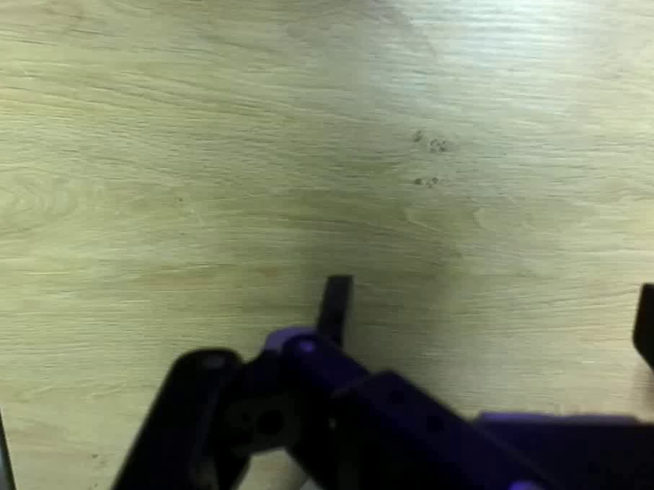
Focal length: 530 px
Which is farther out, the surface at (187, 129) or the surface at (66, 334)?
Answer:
surface at (66, 334)
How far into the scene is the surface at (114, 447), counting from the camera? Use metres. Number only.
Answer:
0.451
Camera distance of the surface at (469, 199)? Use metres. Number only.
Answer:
0.356
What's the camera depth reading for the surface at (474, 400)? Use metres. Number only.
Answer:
0.399
